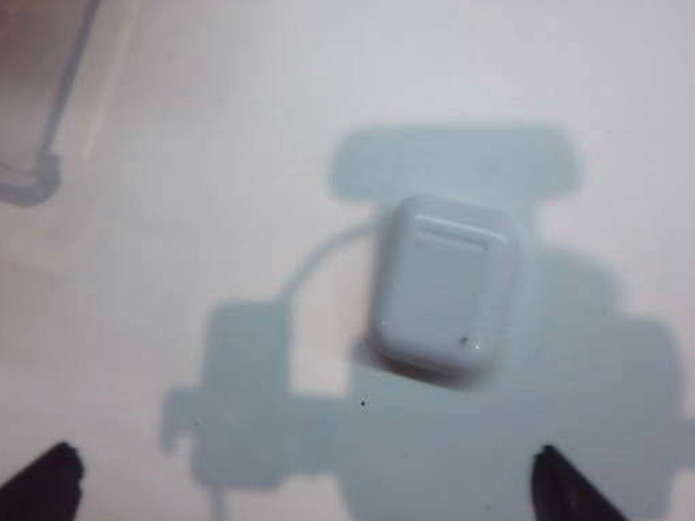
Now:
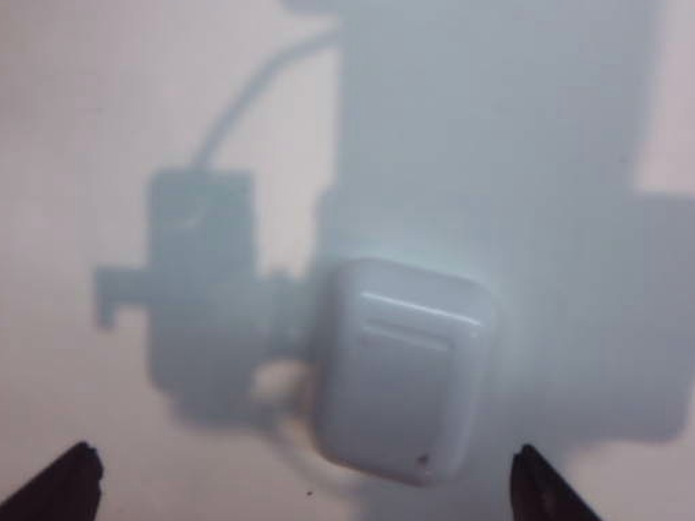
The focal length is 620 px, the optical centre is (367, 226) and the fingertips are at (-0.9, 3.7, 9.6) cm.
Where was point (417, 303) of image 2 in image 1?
[459, 220]
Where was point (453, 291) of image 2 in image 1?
[485, 222]
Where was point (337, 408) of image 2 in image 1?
[394, 300]
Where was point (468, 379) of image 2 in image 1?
[499, 275]
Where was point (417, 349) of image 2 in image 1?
[460, 251]
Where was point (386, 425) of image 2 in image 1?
[434, 312]
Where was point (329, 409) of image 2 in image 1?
[387, 302]
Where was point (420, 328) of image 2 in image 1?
[462, 236]
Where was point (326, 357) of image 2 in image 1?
[383, 271]
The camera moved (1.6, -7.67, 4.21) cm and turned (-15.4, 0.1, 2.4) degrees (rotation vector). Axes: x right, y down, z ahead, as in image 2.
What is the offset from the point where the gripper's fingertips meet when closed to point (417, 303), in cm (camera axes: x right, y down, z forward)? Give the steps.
In image 1: (459, 220)
Lens distortion: small
Corrected for the turn = (459, 220) rotated by (15.4, -0.1, -2.4) degrees = (458, 45)
Disparity in y = 45 - 303 = -258 px
Pixels from centre = 45 - 226 = -181 px
Depth = (focal length * move down - pixels from centre * move ahead) / disparity = (620 * (-7.67) - (-181) * 4.21) / (-258) = (-4755.4 - (-762.01)) / (-258) = -3993.39 / (-258) = 15.5 cm
Right of the camera = (x - centre x) * depth / focal length = (417 - 367) * 15.5 / 620 = 1.2 cm
Down from the camera = (y - centre y) * depth / focal length = (303 - 226) * 15.5 / 620 = 1.9 cm
Offset = (right, down, depth) - fingertips = (1.2, 1.9, 15.5) - (-0.9, 3.7, 9.6) = (2.1, -1.8, 5.9) cm
Would the fingertips close on that exact spot? no
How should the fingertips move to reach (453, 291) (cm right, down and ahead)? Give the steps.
In image 1: (485, 222)
Lens distortion: small
Corrected for the turn = (485, 222) rotated by (15.4, -0.1, -2.4) degrees = (485, 46)
Disparity in y = 46 - 291 = -245 px
Pixels from centre = 46 - 226 = -180 px
Depth = (focal length * move down - pixels from centre * move ahead) / disparity = (620 * (-7.67) - (-180) * 4.21) / (-245) = (-4755.4 - (-757.8)) / (-245) = -3997.6 / (-245) = 16.3 cm
Right of the camera = (x - centre x) * depth / focal length = (453 - 367) * 16.3 / 620 = 2.3 cm
Down from the camera = (y - centre y) * depth / focal length = (291 - 226) * 16.3 / 620 = 1.7 cm
Offset = (right, down, depth) - fingertips = (2.3, 1.7, 16.3) - (-0.9, 3.7, 9.6) = (3.2, -2.0, 6.7) cm
Would the fingertips close on that exact spot? no
